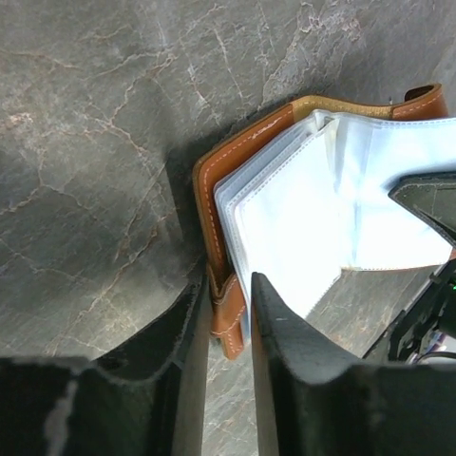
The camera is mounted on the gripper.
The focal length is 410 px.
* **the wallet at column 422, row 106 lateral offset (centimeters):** right 7.6
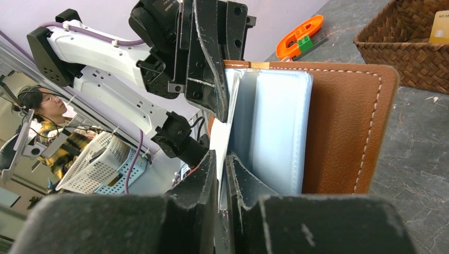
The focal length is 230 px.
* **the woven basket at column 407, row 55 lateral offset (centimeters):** right 22.4
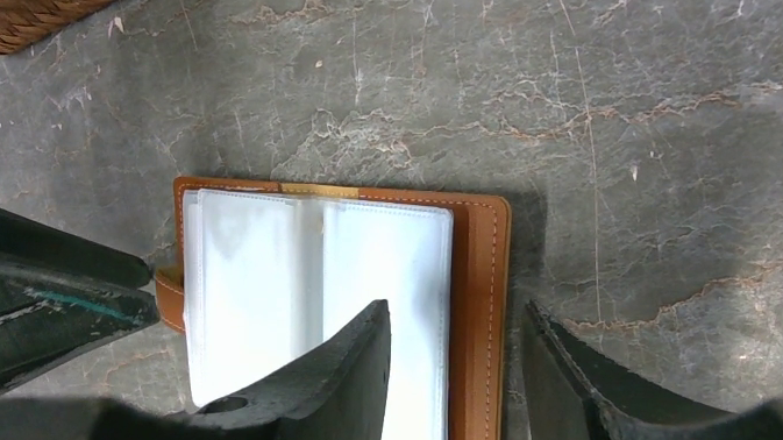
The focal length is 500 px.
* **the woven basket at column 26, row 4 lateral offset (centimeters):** left 19.3
